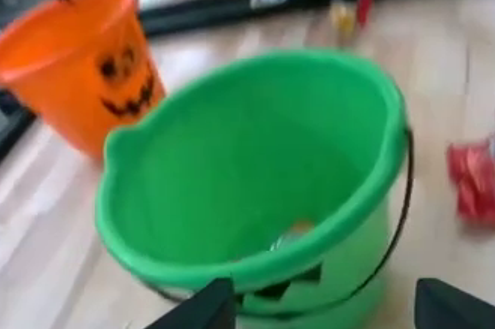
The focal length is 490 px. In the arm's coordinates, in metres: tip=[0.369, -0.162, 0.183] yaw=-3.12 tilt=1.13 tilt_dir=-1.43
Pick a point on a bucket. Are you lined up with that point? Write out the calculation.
Bucket: pixel (69, 57)
Where the gripper would land if lowered straight down: below the picture
Gap right in the picture ≈ -0.213 m
Gap up in the picture ≈ 0.319 m
Picture right, in the arm's axes = (cos(yaw), sin(yaw)) = (cos(-3.12), sin(-3.12)) = (-1.000, -0.022)
Picture up, in the arm's axes = (-sin(yaw), cos(yaw)) = (0.022, -1.000)
Move = gap right * picture right + gap up * picture up = -0.213 * (-1.000, -0.022) + 0.319 * (0.022, -1.000) = (0.220, -0.314) m
Goal = tip + move = (0.369, -0.162) + (0.220, -0.314) = (0.589, -0.476) m
Distance to move = sqrt(0.220^2 + (-0.314)^2) = 0.383 m
Lined up (within 0.02 m)? 0.383 >= 0.02, so no
